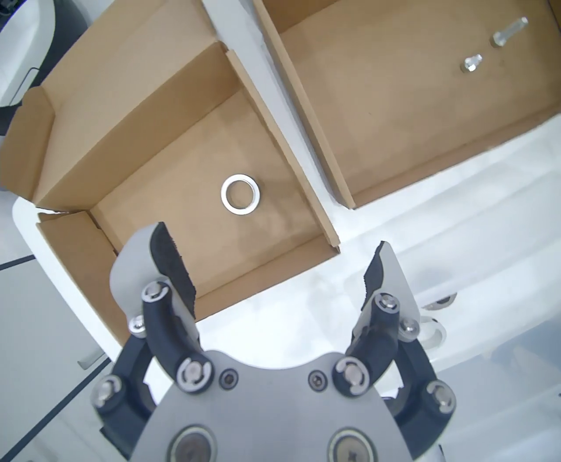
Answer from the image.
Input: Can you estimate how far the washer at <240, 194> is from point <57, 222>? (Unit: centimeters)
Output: 25.6 cm
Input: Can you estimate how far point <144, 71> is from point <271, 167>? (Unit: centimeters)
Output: 17.0 cm
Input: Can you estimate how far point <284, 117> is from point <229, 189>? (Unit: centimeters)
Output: 10.8 cm
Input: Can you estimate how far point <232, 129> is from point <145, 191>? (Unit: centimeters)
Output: 15.2 cm
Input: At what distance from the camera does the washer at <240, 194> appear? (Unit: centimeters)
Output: 27.0 cm
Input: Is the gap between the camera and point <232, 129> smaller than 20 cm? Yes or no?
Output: No
